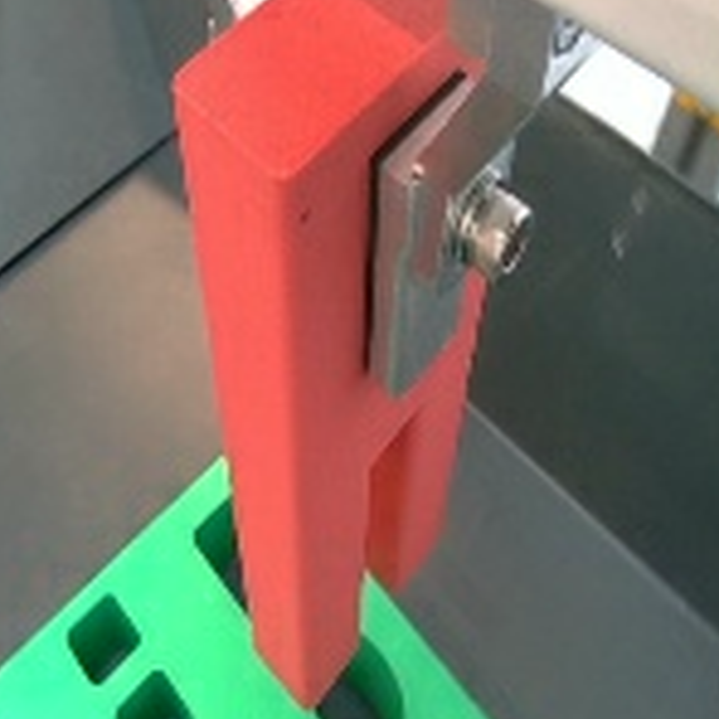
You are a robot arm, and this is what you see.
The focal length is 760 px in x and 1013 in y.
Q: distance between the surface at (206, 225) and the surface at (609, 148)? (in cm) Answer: 28.4
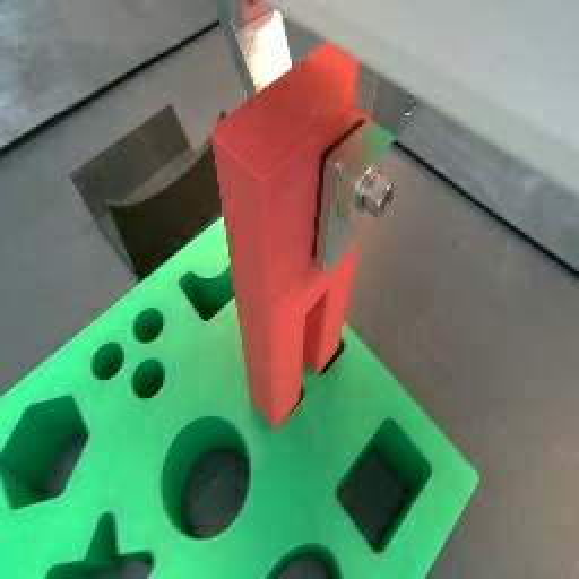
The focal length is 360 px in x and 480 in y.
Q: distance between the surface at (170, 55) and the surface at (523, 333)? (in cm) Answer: 49.8
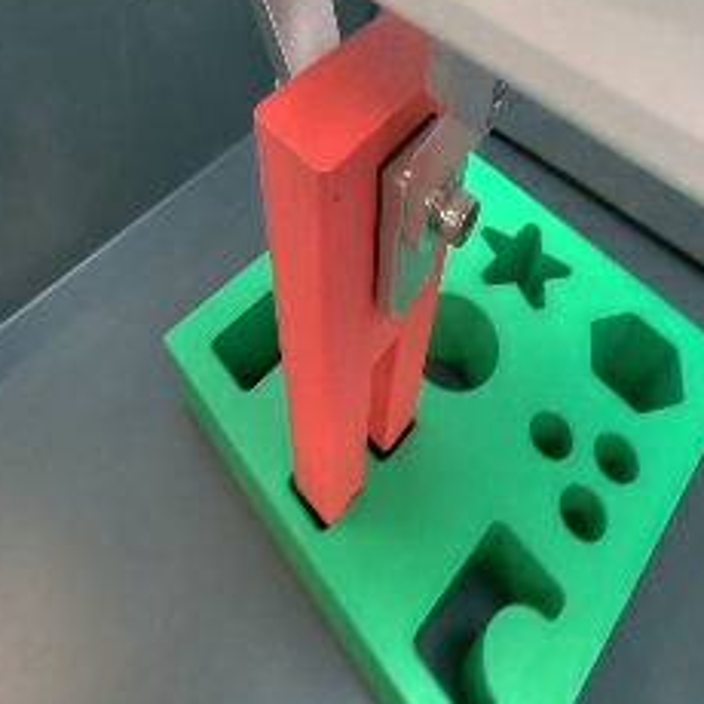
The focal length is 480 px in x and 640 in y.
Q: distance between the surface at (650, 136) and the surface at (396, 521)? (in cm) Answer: 17.5
